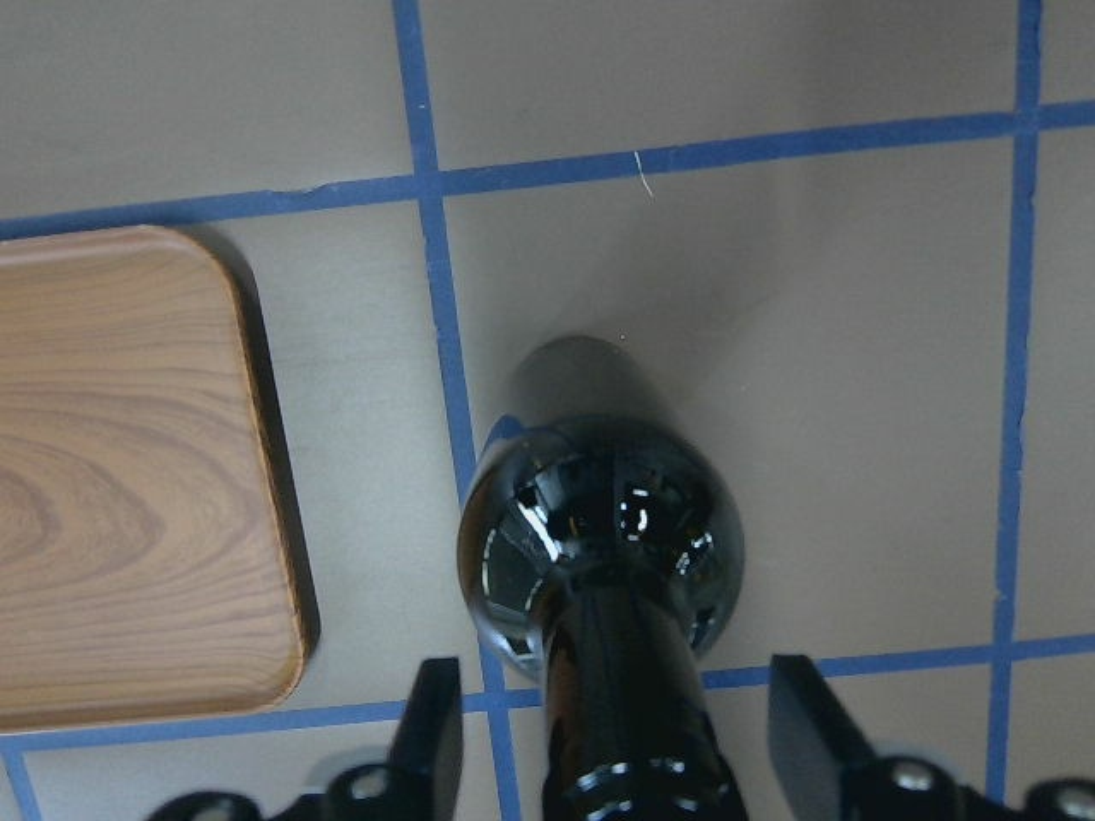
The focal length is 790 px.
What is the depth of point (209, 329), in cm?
33.5
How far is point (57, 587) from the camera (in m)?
0.365
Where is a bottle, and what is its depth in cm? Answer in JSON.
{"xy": [603, 556], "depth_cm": 17.1}
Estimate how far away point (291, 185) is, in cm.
32.2
